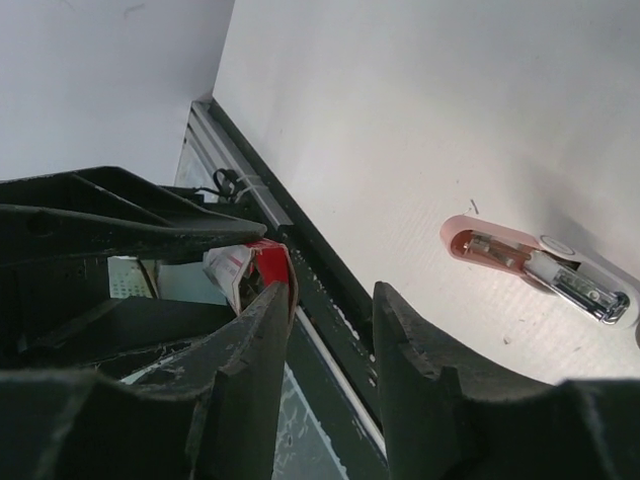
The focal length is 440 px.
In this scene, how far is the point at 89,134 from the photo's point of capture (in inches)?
28.31

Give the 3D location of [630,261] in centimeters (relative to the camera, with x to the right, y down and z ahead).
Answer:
(16.8, 1.2, 22.7)

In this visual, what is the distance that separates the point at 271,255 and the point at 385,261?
23.7 cm

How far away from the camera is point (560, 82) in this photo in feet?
0.838

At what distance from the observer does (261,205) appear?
543 mm

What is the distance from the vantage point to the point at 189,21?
0.682 metres

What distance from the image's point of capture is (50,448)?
3.1cm

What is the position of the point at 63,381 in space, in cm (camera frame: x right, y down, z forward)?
(-2.0, 1.1, 3.5)

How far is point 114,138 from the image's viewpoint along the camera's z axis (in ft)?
2.438

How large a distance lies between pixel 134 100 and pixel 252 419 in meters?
0.753

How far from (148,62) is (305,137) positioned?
367mm

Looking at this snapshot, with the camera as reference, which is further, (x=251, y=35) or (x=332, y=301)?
(x=251, y=35)

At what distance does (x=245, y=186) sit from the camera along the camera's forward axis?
580 millimetres

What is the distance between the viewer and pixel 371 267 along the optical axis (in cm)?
39.7

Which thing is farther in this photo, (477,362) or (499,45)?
(499,45)

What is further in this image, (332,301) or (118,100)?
(118,100)

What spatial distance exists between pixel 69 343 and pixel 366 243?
274 mm
